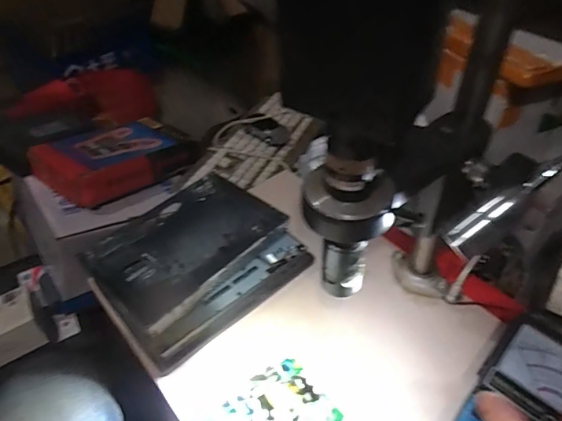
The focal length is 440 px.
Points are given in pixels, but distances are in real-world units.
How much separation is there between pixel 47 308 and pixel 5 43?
3.049ft

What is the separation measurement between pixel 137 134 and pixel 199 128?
1.474ft

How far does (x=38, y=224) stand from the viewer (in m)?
0.863

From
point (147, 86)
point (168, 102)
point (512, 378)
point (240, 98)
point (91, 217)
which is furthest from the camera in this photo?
point (240, 98)

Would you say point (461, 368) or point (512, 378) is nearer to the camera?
point (512, 378)

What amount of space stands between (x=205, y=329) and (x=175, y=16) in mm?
975

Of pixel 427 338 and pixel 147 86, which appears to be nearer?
pixel 427 338

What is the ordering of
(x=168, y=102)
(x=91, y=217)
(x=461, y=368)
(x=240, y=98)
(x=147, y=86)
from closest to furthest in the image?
(x=461, y=368), (x=91, y=217), (x=147, y=86), (x=168, y=102), (x=240, y=98)

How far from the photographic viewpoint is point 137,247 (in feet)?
1.617

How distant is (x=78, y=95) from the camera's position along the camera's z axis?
0.932 metres

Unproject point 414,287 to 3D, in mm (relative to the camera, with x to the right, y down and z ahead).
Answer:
(144, 83, 471)

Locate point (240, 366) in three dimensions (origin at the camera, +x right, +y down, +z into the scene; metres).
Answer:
(-0.038, 0.149, 0.422)

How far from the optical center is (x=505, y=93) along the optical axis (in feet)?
2.401

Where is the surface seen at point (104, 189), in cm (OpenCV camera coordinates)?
(-27.9, -3.3, 70.3)

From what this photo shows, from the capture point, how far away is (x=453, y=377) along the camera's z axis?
414 millimetres

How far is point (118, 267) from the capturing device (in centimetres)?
47.7

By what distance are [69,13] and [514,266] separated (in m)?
1.297

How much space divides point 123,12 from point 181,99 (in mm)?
252

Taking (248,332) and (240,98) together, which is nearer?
(248,332)

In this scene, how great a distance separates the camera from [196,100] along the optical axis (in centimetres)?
125.7

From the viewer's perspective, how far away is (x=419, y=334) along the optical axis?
17.67 inches

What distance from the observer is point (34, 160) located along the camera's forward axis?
71.5 centimetres

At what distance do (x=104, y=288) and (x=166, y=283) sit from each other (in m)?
0.064
